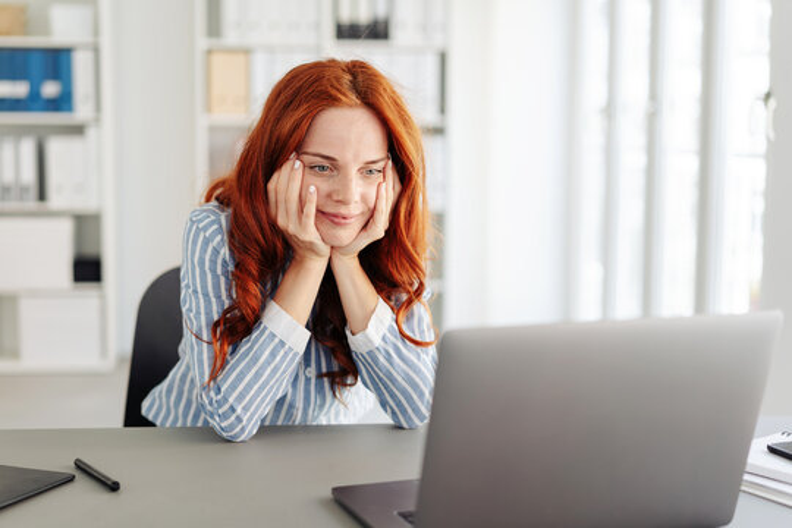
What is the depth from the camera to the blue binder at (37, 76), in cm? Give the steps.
Opposite edges: (36, 49), (37, 111)
True size across the view ≈ 27.9 cm
Size in pixels = √((37 − 36)² + (111 − 49)²) = 62 px
Focal length ≈ 930 px
Distance = focal length × true size ÷ size in pixels = 930 × 27.9 ÷ 62 = 418.5 cm
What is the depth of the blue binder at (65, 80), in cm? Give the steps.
Opposite edges: (64, 49), (65, 111)
True size across the view ≈ 28.1 cm
Size in pixels = √((65 − 64)² + (111 − 49)²) = 62 px
Distance = focal length × true size ÷ size in pixels = 930 × 28.1 ÷ 62 = 421.5 cm
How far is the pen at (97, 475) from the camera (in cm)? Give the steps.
Opposite edges: (73, 461), (119, 489)
True size across the view ≈ 6.3 cm
Size in pixels = √((119 − 73)² + (489 − 461)²) = 54 px
Distance = focal length × true size ÷ size in pixels = 930 × 6.3 ÷ 54 = 108.5 cm
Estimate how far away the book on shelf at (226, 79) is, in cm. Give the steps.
Opposite edges: (228, 49), (228, 117)
True size across the view ≈ 30.3 cm
Size in pixels = 117 − 49 = 68 px
Distance = focal length × true size ÷ size in pixels = 930 × 30.3 ÷ 68 = 414.4 cm
